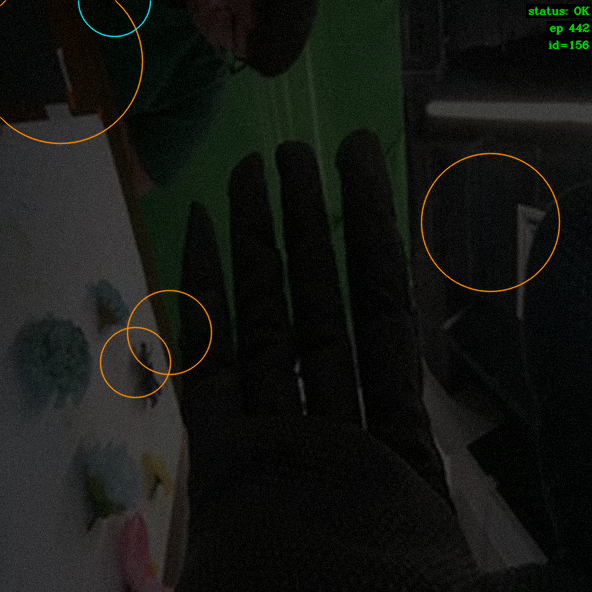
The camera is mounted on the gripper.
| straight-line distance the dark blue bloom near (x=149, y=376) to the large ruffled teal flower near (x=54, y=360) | 15.9cm |
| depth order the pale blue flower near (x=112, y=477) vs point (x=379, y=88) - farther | point (x=379, y=88) |
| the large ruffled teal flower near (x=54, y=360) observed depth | 20.9cm |
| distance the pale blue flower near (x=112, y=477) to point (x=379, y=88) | 141.0cm |
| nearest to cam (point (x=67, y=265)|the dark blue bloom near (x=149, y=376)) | point (x=67, y=265) |
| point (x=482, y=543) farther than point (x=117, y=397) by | 233.9cm |
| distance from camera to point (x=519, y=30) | 175.0cm |
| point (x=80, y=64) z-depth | 34.8cm |
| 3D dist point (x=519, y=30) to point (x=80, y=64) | 221.9cm |
